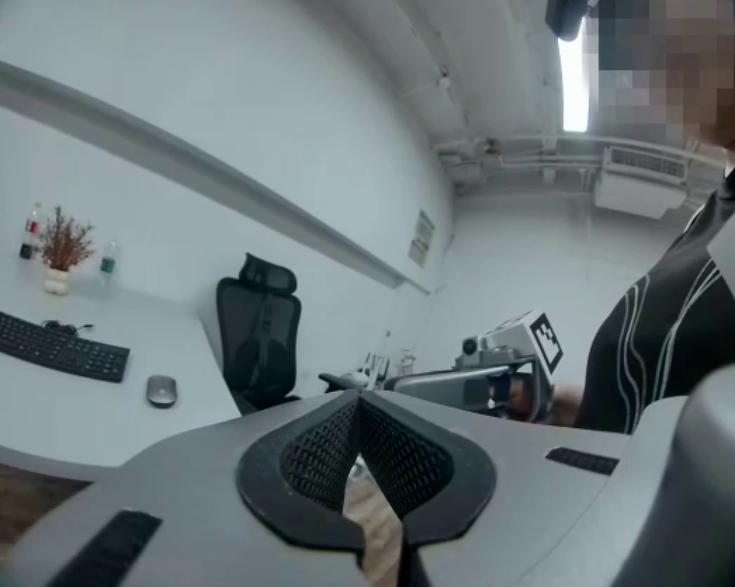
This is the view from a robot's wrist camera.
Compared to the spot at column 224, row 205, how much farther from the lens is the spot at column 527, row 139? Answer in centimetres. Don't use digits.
Seventy-two centimetres.
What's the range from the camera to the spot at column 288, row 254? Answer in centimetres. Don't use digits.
One hundred thirty-three centimetres.
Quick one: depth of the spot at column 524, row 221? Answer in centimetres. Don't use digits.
Two hundred thirty-one centimetres.
